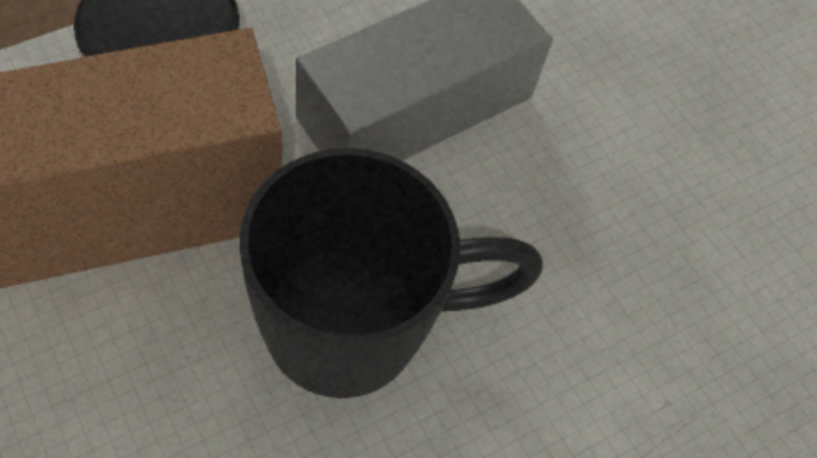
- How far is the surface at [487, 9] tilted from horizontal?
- 0 deg
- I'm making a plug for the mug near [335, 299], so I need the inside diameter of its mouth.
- 8.0 cm
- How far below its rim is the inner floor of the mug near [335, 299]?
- 7.6 cm
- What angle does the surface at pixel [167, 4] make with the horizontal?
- 0 deg
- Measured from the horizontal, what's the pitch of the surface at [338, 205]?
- 85 deg
